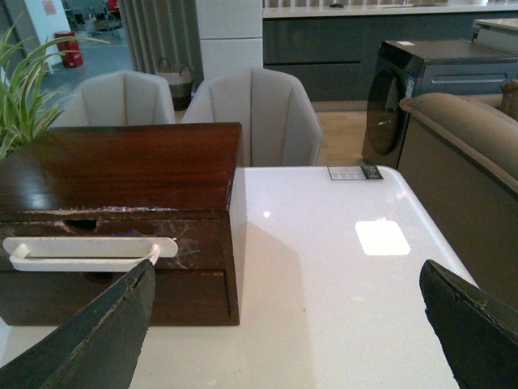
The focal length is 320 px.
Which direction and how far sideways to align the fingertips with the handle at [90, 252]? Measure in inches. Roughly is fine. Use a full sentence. I need to move sideways to line up with the handle at [90, 252], and the move is 8 in left.
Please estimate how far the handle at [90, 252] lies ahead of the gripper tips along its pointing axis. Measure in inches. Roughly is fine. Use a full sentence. In the pointing direction, the distance still to close between the jaws and the handle at [90, 252] is 9 in.
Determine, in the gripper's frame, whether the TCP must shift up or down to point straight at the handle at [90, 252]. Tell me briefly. You'd move down.
